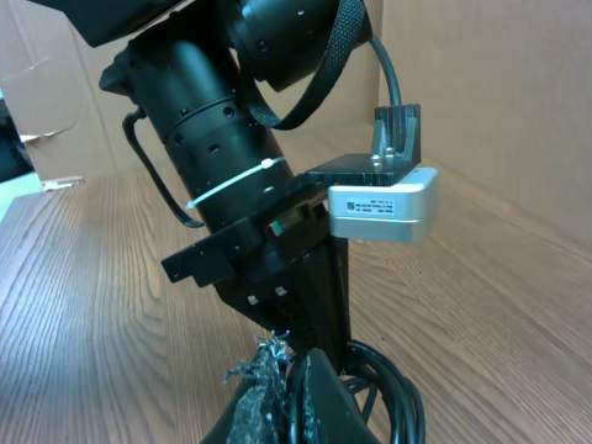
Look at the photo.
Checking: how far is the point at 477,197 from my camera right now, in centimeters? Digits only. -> 65.0
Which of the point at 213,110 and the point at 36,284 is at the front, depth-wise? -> point at 213,110
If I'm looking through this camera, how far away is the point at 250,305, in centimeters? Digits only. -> 21.9
